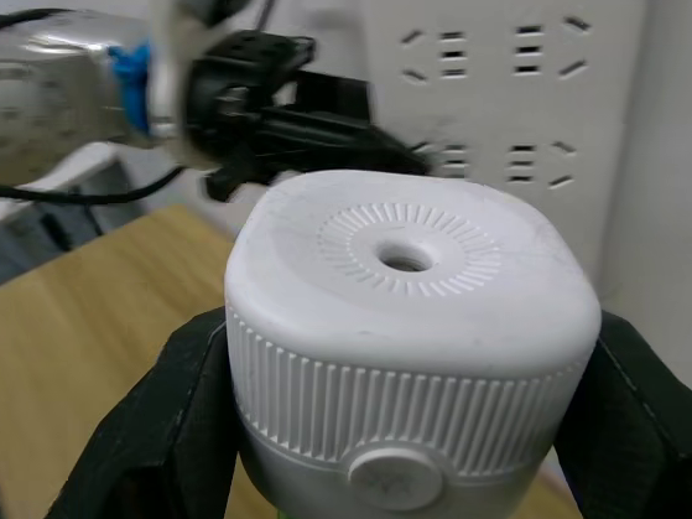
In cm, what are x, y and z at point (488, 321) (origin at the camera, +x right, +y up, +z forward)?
(1.9, -0.8, 6.4)

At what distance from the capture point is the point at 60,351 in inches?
19.28

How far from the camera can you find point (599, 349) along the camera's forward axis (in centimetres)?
7.4

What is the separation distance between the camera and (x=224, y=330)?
8.2 centimetres

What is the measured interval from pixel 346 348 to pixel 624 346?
0.148ft

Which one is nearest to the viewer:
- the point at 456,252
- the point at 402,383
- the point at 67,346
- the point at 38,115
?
the point at 402,383

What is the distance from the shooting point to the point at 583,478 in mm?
75

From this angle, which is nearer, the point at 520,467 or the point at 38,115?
the point at 520,467

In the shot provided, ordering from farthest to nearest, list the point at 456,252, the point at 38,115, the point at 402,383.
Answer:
the point at 38,115, the point at 456,252, the point at 402,383

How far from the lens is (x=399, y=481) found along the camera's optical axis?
0.07 meters

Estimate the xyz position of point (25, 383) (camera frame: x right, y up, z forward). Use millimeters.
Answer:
(-312, -121, 463)

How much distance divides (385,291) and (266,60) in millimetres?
160

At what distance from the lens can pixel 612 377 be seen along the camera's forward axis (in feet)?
0.23

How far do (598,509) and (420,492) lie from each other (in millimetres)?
28

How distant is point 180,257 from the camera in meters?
0.59

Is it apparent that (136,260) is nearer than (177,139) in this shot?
No

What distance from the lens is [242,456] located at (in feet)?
0.26

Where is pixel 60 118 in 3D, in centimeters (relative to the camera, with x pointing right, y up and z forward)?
(-12.6, 6.2, 21.0)

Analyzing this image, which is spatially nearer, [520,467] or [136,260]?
[520,467]

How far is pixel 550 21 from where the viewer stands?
0.16 meters

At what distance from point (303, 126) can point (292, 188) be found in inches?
4.04

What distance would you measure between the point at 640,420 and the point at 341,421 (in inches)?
1.55
